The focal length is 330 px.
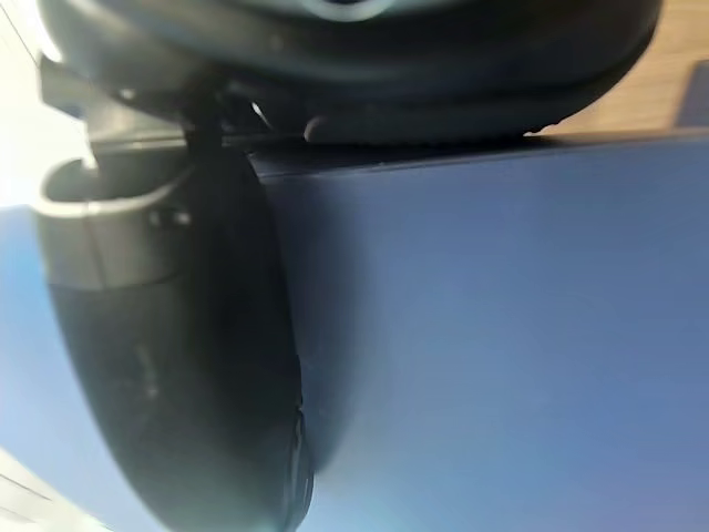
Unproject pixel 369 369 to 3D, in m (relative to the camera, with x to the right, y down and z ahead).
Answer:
(0.003, 0.025, 0.086)

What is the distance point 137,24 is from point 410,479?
0.126 metres

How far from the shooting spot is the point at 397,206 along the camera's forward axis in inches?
2.76

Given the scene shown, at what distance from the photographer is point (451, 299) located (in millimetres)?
78

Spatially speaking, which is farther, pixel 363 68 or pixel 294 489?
pixel 294 489

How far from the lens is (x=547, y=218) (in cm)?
7.0

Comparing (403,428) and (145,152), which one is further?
(403,428)

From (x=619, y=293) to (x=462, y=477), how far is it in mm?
74

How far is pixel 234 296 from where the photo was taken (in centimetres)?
5.5

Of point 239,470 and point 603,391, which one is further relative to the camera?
point 603,391

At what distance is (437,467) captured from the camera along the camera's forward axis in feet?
0.347

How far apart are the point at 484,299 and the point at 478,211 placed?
0.071 feet

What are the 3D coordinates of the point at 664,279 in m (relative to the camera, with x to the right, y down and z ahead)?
(0.069, 0.002, 0.075)

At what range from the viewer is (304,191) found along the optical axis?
0.067 metres

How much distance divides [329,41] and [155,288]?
0.041m

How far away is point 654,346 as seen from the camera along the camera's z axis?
8.2cm

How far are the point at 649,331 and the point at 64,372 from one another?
189 mm

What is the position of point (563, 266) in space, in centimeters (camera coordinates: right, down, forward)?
(4.6, -0.1, 7.5)

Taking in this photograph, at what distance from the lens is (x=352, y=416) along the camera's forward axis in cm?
9.4

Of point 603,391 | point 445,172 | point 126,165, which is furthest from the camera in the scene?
point 603,391

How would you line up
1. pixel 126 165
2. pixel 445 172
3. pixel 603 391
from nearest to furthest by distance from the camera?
pixel 126 165, pixel 445 172, pixel 603 391

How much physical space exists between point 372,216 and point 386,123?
0.018m

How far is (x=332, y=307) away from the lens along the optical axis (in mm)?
79
